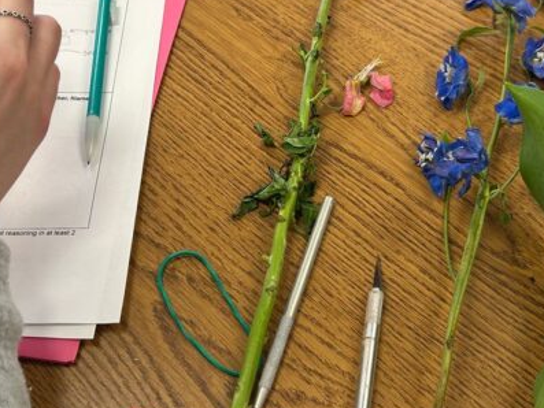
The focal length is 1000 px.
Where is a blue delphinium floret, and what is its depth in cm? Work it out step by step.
Location: (452, 162)
Edge pixels: (421, 170), (485, 151)
Size in pixels = √((485 − 421)² + (170 − 151)²) = 67 px
Actual size ≈ 3.9 cm
Depth = focal length × actual size / size in pixels = 1000 × 3.9 / 67 = 58.2 cm
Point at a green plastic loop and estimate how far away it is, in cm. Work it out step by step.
Location: (178, 318)
Edge pixels: (173, 252), (235, 377)
Size in pixels = √((235 − 173)² + (377 − 252)²) = 140 px
Actual size ≈ 8.2 cm
Depth = focal length × actual size / size in pixels = 1000 × 8.2 / 140 = 58.6 cm
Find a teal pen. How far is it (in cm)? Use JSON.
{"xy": [97, 70], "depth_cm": 65.1}
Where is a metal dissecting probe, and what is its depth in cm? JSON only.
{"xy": [282, 330], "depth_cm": 56.6}
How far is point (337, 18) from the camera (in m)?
0.68
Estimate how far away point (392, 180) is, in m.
0.62
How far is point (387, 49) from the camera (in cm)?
66.3
